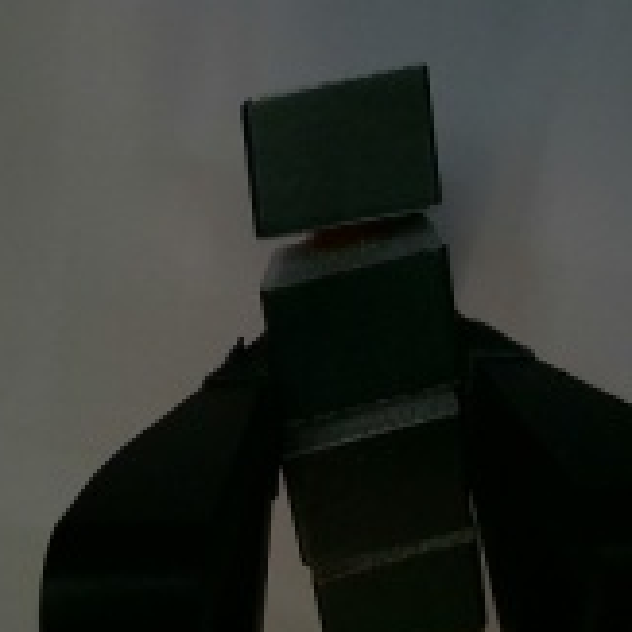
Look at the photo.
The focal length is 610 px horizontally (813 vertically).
The straight-line distance between the surface at (316, 378) and the surface at (226, 98) is 110 mm.
Of the pair the surface at (316, 378) and the surface at (226, 98), the one farther out is the surface at (226, 98).
In camera coordinates, the surface at (60, 366) has a depth of 212 mm.
Between the surface at (606, 412) and the surface at (149, 343), the one lying at greater depth is the surface at (149, 343).
Seen from the camera, the surface at (521, 288) lies at a depth of 192 mm.
Looking through the camera, the surface at (409, 471) is about 106 mm away.
